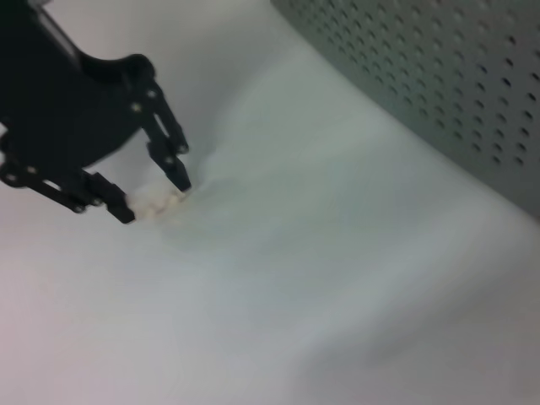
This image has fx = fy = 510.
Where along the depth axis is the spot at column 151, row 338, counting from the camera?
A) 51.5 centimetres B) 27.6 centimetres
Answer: B) 27.6 centimetres
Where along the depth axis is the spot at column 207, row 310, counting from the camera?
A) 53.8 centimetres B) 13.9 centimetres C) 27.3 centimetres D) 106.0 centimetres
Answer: C) 27.3 centimetres
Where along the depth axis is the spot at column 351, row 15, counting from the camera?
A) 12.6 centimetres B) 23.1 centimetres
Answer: B) 23.1 centimetres
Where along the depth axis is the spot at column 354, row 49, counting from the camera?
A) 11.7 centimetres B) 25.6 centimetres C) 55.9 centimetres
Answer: B) 25.6 centimetres
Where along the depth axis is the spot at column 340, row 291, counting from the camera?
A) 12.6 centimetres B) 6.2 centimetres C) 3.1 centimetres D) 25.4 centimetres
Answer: D) 25.4 centimetres
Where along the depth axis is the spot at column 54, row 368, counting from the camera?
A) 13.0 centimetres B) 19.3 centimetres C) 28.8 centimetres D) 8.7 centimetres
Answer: C) 28.8 centimetres
